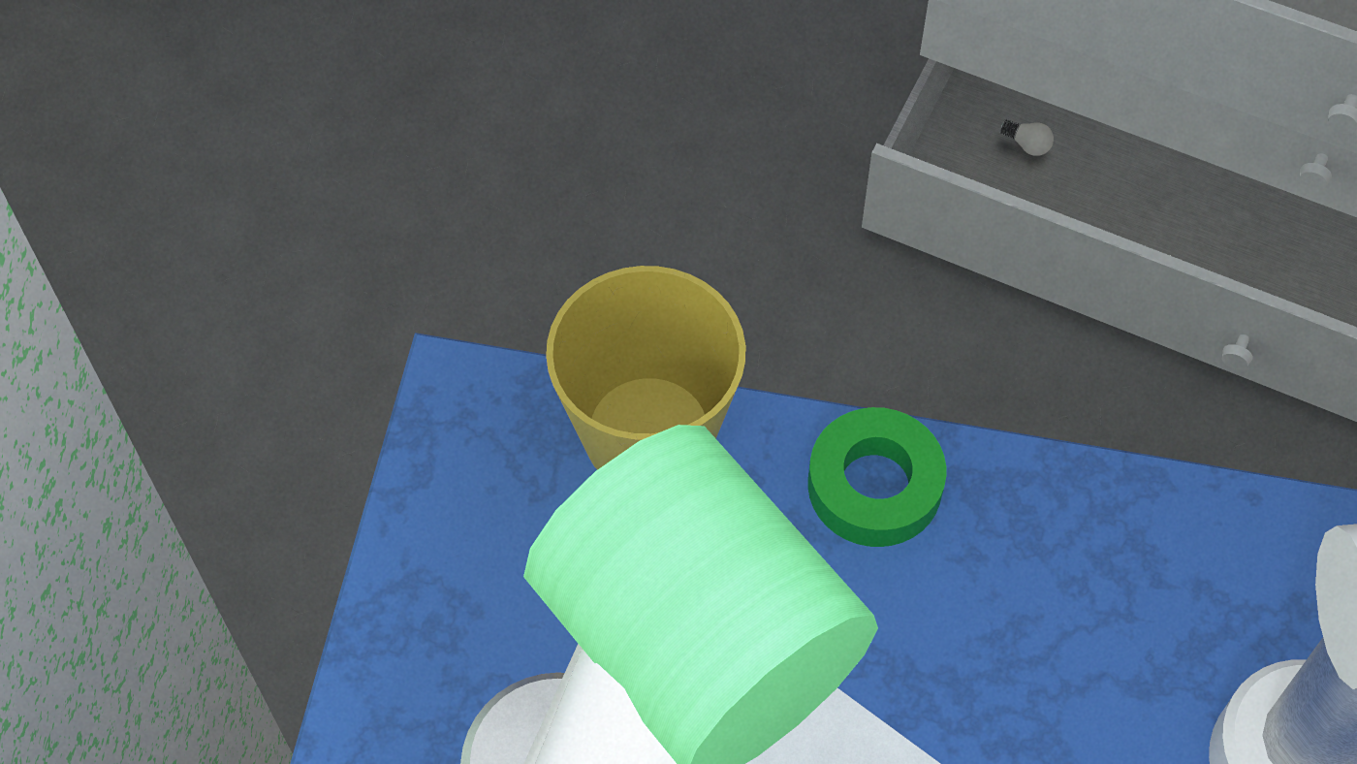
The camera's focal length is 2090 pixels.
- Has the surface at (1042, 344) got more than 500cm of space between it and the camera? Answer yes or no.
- No
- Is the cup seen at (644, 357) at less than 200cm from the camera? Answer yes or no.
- Yes
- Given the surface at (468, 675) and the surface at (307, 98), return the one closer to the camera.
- the surface at (468, 675)
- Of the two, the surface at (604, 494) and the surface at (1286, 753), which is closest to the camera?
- Looks like the surface at (604, 494).
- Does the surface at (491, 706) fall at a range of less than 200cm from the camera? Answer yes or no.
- Yes
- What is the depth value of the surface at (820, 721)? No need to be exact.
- 93cm from the camera.
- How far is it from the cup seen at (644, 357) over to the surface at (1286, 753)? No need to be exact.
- About 34cm.
